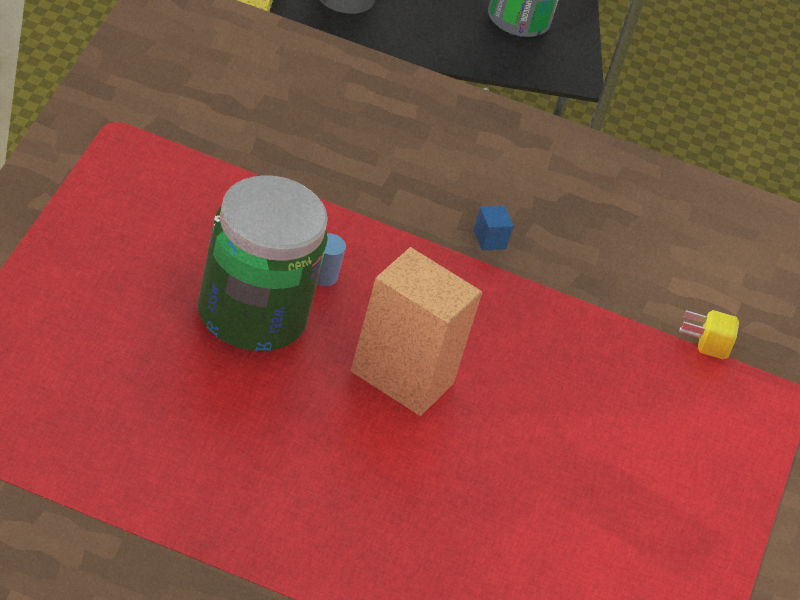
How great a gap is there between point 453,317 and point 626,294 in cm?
23.9

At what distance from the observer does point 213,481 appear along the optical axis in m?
1.696

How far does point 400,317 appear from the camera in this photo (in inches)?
68.31

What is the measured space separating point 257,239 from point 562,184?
0.357 meters

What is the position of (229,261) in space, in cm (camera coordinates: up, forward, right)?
(2.7, 173.4, -11.8)

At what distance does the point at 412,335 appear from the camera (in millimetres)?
1738

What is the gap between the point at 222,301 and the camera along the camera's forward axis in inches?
69.31

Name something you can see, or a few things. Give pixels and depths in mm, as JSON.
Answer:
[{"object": "charger", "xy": [712, 332], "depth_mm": 1862}, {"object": "block", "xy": [493, 227], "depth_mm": 1899}]

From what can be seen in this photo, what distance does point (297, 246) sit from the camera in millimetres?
1721

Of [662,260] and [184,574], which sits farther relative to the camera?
[662,260]

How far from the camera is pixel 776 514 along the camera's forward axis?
5.838ft

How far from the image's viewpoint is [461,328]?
1.745m

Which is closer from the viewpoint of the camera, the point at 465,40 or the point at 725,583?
the point at 725,583

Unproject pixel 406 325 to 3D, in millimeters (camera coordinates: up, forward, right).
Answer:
(-18, 1736, 4)

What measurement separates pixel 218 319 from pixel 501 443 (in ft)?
0.717

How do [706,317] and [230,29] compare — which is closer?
[706,317]

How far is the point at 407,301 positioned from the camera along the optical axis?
1723mm

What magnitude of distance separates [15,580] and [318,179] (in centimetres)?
46.5
